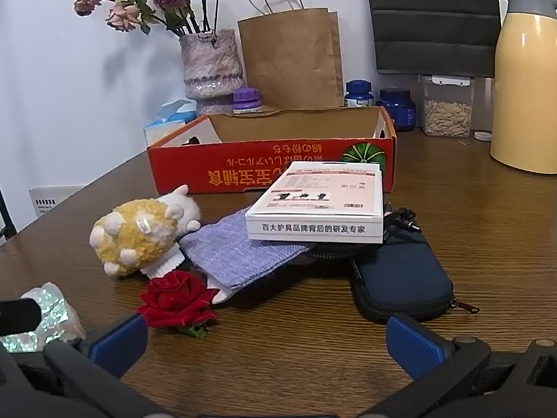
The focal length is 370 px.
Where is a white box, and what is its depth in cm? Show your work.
Pixel: (315, 201)
Opposite edges: (256, 201), (382, 202)
Apparent span = sqrt((382 - 256)^2 + (202 - 201)^2) = 126 px
True span: about 9.4 cm
Depth = focal length * true span / apparent span = 370 * 9.4 / 126 = 27.6 cm
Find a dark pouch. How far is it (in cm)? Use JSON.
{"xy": [394, 277], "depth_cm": 24.7}
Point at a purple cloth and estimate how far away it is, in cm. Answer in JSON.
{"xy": [221, 248], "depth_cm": 29.0}
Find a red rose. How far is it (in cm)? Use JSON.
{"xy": [177, 299], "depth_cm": 24.6}
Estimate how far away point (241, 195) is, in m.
0.47
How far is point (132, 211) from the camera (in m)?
0.27
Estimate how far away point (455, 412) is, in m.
0.05
